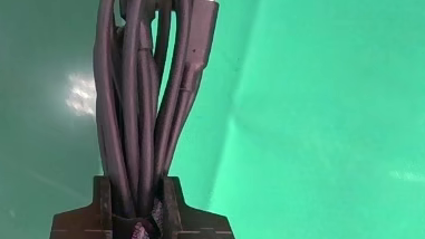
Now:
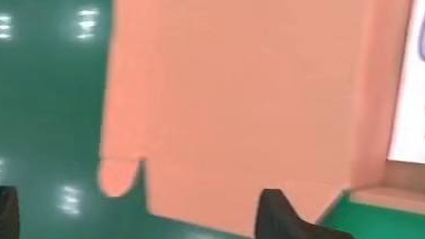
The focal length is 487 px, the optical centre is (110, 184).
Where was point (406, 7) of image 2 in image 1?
out of view
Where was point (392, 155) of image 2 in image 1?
out of view
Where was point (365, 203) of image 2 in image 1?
out of view
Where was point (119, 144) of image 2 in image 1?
out of view
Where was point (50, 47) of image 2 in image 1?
out of view
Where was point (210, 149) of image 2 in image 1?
out of view
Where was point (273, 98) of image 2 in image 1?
out of view
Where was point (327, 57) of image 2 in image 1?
out of view
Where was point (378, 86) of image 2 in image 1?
out of view
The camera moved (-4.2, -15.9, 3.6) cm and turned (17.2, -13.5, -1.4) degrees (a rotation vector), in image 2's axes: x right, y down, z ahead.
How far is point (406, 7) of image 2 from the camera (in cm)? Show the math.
Same point in image 1: out of view, so can't triangulate
Depth by eye: about 31.5 cm
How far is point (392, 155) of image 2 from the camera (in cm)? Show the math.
Same point in image 1: out of view, so can't triangulate
Depth by eye: about 33.2 cm
